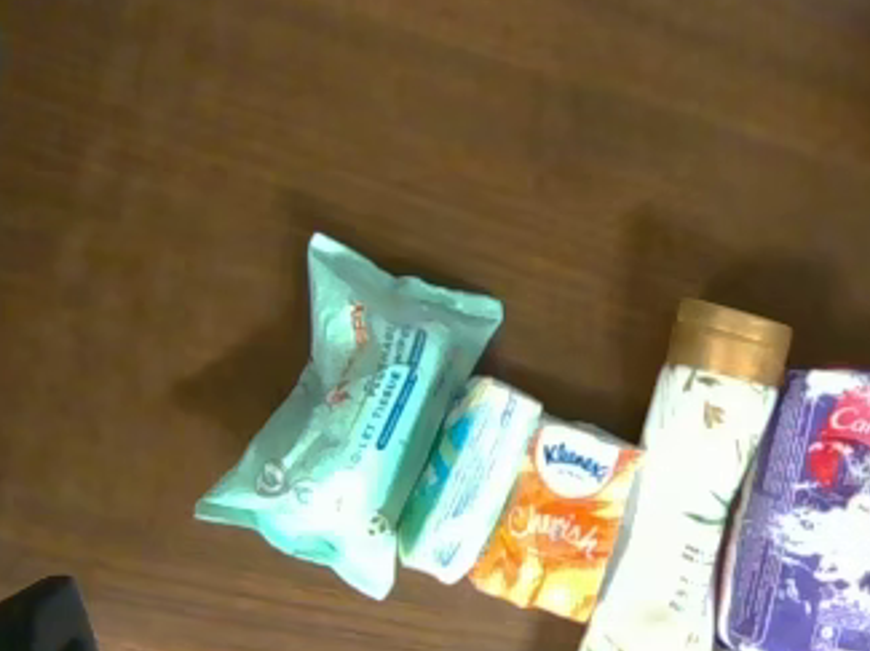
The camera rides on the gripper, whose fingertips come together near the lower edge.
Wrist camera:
Input: How far must the jaws travel forward to reach the level of the orange packet? A rough figure will do.
Output: Something like 20 centimetres.
Input: What lateral correction lines the TCP up with the orange packet? A rough figure will do.
Output: Roughly 1 centimetre right.
